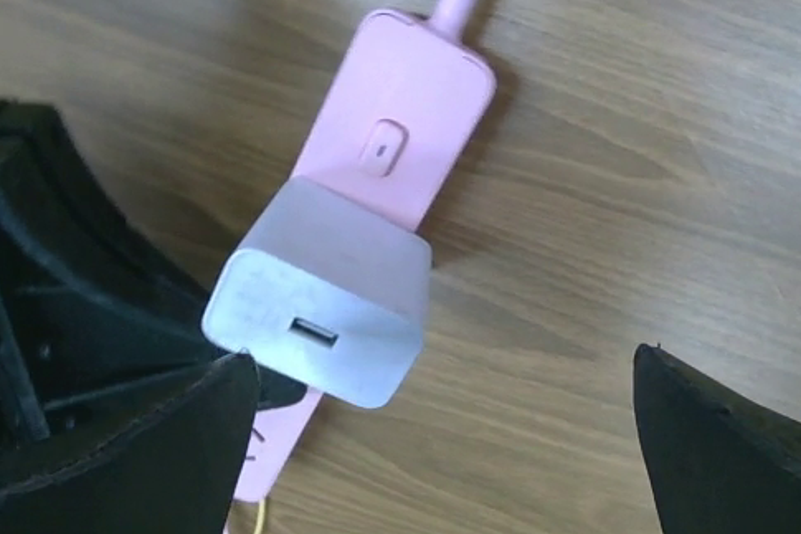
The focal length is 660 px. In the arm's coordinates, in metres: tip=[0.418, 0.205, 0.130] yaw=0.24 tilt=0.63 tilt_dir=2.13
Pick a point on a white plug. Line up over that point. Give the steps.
White plug: pixel (321, 291)
Going straight down, the gripper lands at: (510, 261)
Offset right in the image ≈ -0.033 m
Offset up in the image ≈ 0.012 m (as if seen from straight overhead; perspective puts the point's pixel below the landing spot)
Image right, in the arm's axes = (cos(yaw), sin(yaw)) = (cos(0.24), sin(0.24)) = (0.971, 0.238)
Image up, in the arm's axes = (-sin(yaw), cos(yaw)) = (-0.238, 0.971)
Move = offset right · image right + offset up · image up = -0.033 · (0.971, 0.238) + 0.012 · (-0.238, 0.971) = (-0.035, 0.004) m
Goal = tip + move = (0.418, 0.205) + (-0.035, 0.004) = (0.383, 0.209) m
Length of the move = √((-0.035)² + 0.004²) = 0.035 m
Lined up already (within 0.02 m)? 0.035 ≥ 0.02, so no
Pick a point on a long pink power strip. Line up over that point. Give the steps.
Long pink power strip: pixel (408, 96)
Going straight down, the gripper lands at: (510, 261)
Offset right in the image ≈ -0.025 m
Offset up in the image ≈ 0.059 m
Image right, in the arm's axes = (cos(yaw), sin(yaw)) = (cos(0.24), sin(0.24)) = (0.971, 0.238)
Image up, in the arm's axes = (-sin(yaw), cos(yaw)) = (-0.238, 0.971)
Move = offset right · image right + offset up · image up = -0.025 · (0.971, 0.238) + 0.059 · (-0.238, 0.971) = (-0.038, 0.051) m
Goal = tip + move = (0.418, 0.205) + (-0.038, 0.051) = (0.380, 0.256) m
Length of the move = √((-0.038)² + 0.051²) = 0.064 m
Lined up already (within 0.02 m)? 0.064 ≥ 0.02, so no
